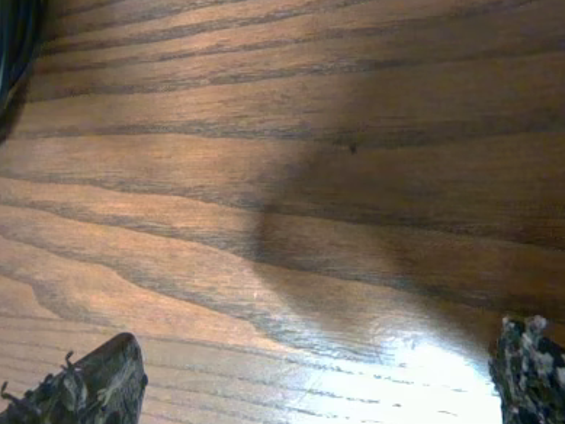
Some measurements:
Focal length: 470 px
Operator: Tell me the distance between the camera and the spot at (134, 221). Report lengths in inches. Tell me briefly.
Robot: The spot at (134, 221) sits about 5.7 inches away.
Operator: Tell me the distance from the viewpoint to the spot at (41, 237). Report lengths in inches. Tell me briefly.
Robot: About 6.6 inches.
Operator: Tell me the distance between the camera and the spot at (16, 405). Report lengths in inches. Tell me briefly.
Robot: The camera is 2.8 inches from the spot at (16, 405).
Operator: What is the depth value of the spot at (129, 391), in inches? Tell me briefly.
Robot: Somewhere near 4.0 inches.
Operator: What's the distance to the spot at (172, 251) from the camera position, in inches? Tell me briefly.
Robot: 5.4 inches from the camera.
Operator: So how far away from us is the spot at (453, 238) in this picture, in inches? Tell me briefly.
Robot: Roughly 3.9 inches.
